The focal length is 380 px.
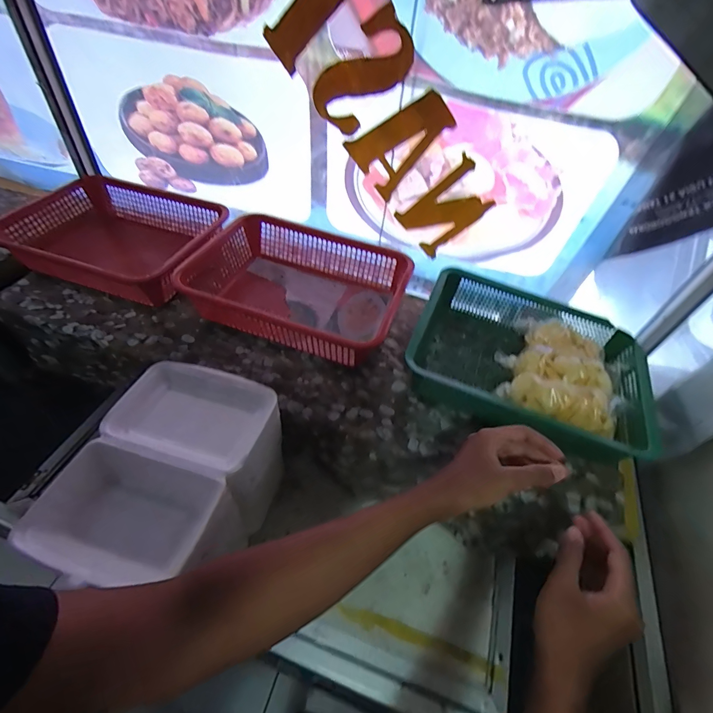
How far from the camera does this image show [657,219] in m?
0.639

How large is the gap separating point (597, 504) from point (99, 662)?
0.561 metres

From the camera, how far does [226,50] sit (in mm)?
719

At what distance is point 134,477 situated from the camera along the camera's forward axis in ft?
1.486

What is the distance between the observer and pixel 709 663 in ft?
1.456

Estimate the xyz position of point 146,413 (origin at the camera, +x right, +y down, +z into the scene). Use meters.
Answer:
(-0.276, 0.075, 0.504)

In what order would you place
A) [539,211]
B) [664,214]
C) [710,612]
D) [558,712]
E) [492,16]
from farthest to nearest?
[539,211], [664,214], [492,16], [710,612], [558,712]

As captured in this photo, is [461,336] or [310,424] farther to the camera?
[461,336]

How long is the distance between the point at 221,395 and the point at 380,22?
0.529 m

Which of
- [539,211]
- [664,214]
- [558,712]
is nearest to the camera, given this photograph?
[558,712]

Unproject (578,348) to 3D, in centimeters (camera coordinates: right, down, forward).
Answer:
(37.5, -1.4, 64.8)

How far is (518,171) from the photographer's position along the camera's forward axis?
729mm

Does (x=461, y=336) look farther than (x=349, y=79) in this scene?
Yes

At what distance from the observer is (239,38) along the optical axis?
681 mm

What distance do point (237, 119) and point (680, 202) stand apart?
0.822 m

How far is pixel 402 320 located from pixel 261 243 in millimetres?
321

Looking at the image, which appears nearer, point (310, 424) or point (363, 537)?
point (363, 537)

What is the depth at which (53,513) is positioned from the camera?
0.409m

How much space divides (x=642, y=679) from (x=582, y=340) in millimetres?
448

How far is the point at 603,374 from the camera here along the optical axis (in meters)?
0.581

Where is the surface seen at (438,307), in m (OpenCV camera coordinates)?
(0.154, -0.093, 0.716)

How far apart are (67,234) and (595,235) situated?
106.9 cm

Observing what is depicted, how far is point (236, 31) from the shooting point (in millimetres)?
663
